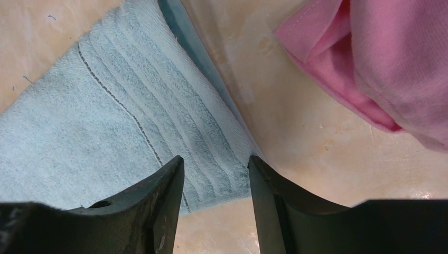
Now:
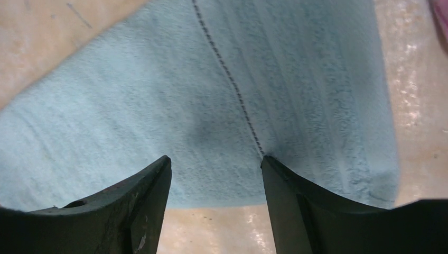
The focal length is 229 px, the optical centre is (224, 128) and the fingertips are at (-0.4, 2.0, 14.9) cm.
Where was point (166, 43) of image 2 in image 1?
[72, 91]
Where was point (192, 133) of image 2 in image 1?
[113, 160]
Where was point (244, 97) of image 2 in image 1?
[142, 124]
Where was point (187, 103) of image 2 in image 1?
[103, 135]
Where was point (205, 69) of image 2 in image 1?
[107, 107]
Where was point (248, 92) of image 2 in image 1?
[142, 120]
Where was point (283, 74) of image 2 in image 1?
[161, 103]
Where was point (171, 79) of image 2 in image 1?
[88, 117]
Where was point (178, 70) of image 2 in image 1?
[89, 110]
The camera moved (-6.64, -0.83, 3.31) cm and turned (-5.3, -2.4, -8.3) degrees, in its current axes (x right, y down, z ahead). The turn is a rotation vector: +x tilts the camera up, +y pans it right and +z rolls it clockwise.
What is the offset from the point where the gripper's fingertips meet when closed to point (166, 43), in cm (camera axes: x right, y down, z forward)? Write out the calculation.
Match in image 1: (72, 91)
Lens distortion: small
With the camera's turn undone = (72, 91) rotated by (5.3, 2.4, 8.3) degrees = (90, 49)
Parallax in x = 90 - 166 = -76 px
Pixels from centre = 90 - 224 = -134 px
Depth = (focal length · move right - pixels from centre · move ahead) / parallax = (229 · (-6.64) - (-134) · 3.31) / (-76) = (-1520.56 - (-443.54)) / (-76) = -1077.02 / (-76) = 14.2 cm
Right of the camera = (x - centre x) · depth / focal length = (166 - 224) · 14.2 / 229 = -3.6 cm
Down from the camera = (y - centre y) · depth / focal length = (43 - 128) · 14.2 / 229 = -5.3 cm
From the fingertips = (right, down, depth) - fingertips = (-3.6, -5.3, 14.2) - (-0.4, 2.0, 14.9) = (-3.2, -7.3, -0.7) cm
Would the fingertips close on that exact spot? no
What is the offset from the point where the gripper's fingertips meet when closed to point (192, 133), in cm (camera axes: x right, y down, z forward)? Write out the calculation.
Match in image 1: (113, 160)
Lens distortion: small
With the camera's turn undone = (113, 160) rotated by (5.3, 2.4, 8.3) degrees = (123, 123)
Parallax in x = 123 - 192 = -69 px
Pixels from centre = 123 - 224 = -101 px
Depth = (focal length · move right - pixels from centre · move ahead) / parallax = (229 · (-6.64) - (-101) · 3.31) / (-69) = (-1520.56 - (-334.31)) / (-69) = -1186.25 / (-69) = 17.2 cm
Right of the camera = (x - centre x) · depth / focal length = (192 - 224) · 17.2 / 229 = -2.4 cm
Down from the camera = (y - centre y) · depth / focal length = (133 - 128) · 17.2 / 229 = 0.4 cm
From the fingertips = (right, down, depth) - fingertips = (-2.4, 0.4, 17.2) - (-0.4, 2.0, 14.9) = (-2.0, -1.6, 2.3) cm
Would the fingertips close on that exact spot? no
